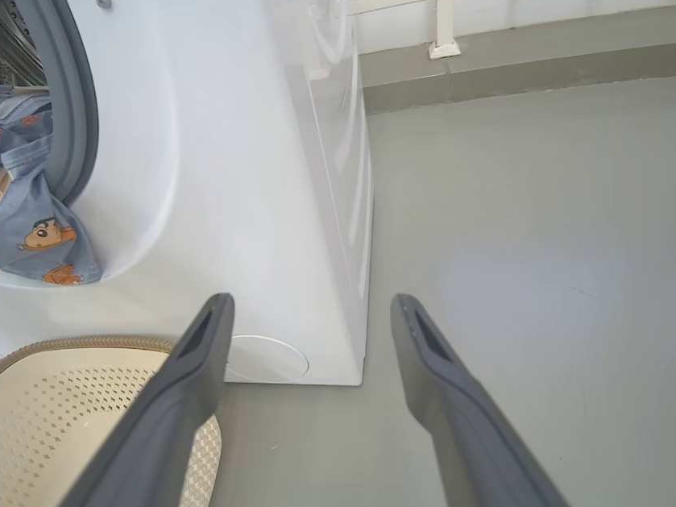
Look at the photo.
1. how far away is the spot at [414, 84] from the camera in this shot
Answer in cm. Return JSON.
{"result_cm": 87.5}
2. how far away is the spot at [478, 94] from the camera in this shot
Answer in cm. Return JSON.
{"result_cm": 90.9}
3. how far away is the spot at [445, 72] from the camera in this shot
Answer in cm. Return JSON.
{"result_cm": 86.9}
4. how far away is the spot at [277, 8] from the camera in this shot
Answer in cm. Return JSON.
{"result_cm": 20.2}
5. how far away is the spot at [525, 334] from the camera in this shot
Answer in cm. Return JSON.
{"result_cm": 47.8}
